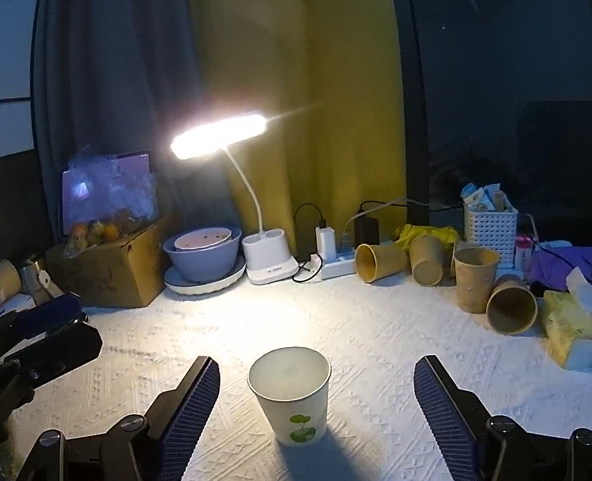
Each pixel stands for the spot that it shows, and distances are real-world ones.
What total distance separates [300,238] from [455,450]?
696mm

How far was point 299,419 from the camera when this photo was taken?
9.60 inches

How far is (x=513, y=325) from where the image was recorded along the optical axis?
38.5 cm

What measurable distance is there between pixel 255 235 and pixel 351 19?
0.560 m

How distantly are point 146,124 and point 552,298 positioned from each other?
964 millimetres

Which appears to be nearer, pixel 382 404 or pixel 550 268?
pixel 382 404

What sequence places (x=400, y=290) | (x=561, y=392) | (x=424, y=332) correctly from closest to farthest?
1. (x=561, y=392)
2. (x=424, y=332)
3. (x=400, y=290)

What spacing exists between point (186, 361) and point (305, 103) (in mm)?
590

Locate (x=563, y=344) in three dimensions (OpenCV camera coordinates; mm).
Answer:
(352, 126, 284)

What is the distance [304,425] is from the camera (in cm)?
25.0

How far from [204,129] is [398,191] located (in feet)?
1.481

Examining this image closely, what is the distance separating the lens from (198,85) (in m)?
0.642

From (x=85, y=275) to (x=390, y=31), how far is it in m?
0.885

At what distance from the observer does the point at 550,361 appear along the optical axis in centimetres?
29.6

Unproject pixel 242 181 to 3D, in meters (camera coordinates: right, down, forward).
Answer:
(-0.123, -0.136, 0.703)

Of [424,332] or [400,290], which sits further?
[400,290]

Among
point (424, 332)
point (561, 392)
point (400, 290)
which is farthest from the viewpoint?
point (400, 290)

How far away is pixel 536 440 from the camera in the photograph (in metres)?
0.054

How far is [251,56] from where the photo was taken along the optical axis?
1.992ft

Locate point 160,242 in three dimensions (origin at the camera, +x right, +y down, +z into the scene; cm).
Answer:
(-31.4, -0.2, 68.4)

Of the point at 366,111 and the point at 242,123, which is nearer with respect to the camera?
the point at 242,123

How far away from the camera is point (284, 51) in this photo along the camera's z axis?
2.019 feet

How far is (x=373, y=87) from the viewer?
0.650 metres
